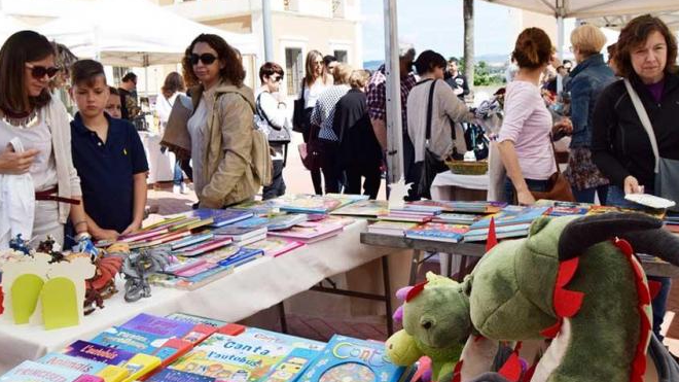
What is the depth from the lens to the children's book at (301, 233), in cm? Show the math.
Opposite edges: (271, 236), (341, 222)
Physical size parallel to the image plane ≈ 29.1 cm
Size in the image = √((341 − 271)² + (236 − 222)²) = 71 px
Focal length ≈ 670 px
Distance from the camera = focal length × physical size ÷ size in the image = 670 × 29.1 ÷ 71 = 274.6 cm
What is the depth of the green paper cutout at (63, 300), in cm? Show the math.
Opposite edges: (60, 276), (60, 328)
Physical size parallel to the image plane ≈ 13.6 cm
Size in the image = 328 − 276 = 52 px
Distance from the camera = focal length × physical size ÷ size in the image = 670 × 13.6 ÷ 52 = 175.2 cm
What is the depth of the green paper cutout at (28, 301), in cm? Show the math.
Opposite edges: (31, 273), (15, 323)
Physical size parallel to the image plane ≈ 14.2 cm
Size in the image = √((31 − 15)² + (323 − 273)²) = 52 px
Distance from the camera = focal length × physical size ÷ size in the image = 670 × 14.2 ÷ 52 = 183.0 cm
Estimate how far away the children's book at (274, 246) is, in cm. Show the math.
Opposite edges: (245, 245), (303, 245)
Physical size parallel to the image plane ≈ 22.4 cm
Size in the image = 303 − 245 = 58 px
Distance from the camera = focal length × physical size ÷ size in the image = 670 × 22.4 ÷ 58 = 258.8 cm
